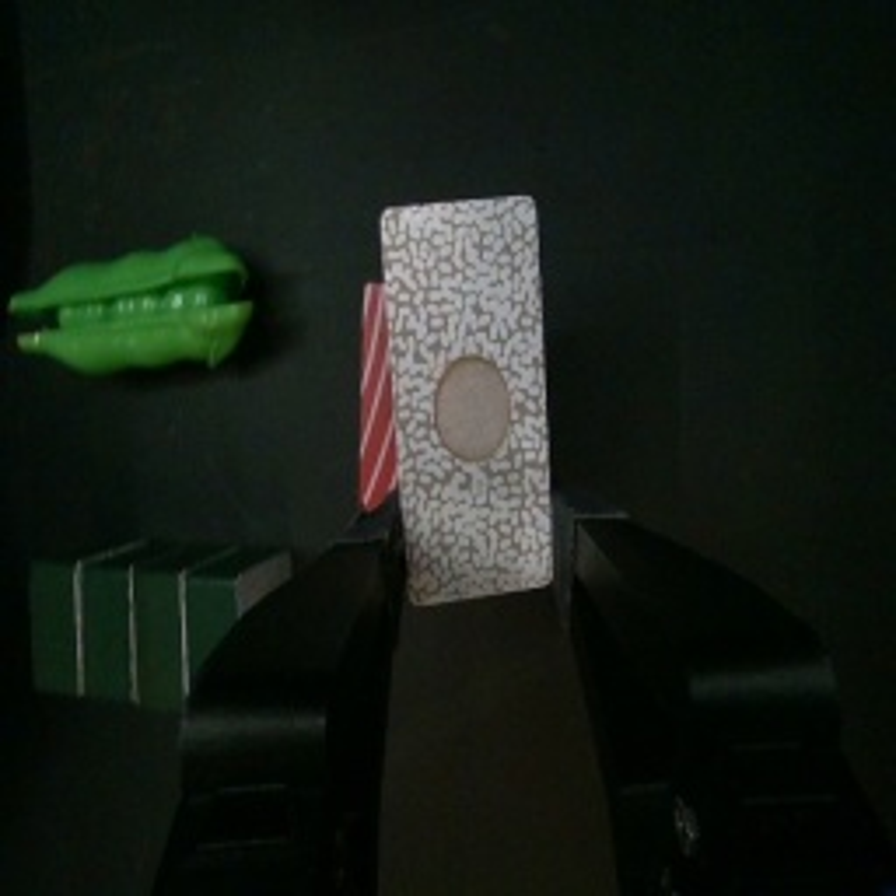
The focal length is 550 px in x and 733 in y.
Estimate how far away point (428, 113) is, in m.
0.20
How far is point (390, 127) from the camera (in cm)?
20.6
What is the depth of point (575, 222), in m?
0.20
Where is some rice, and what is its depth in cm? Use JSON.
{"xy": [467, 386], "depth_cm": 12.5}
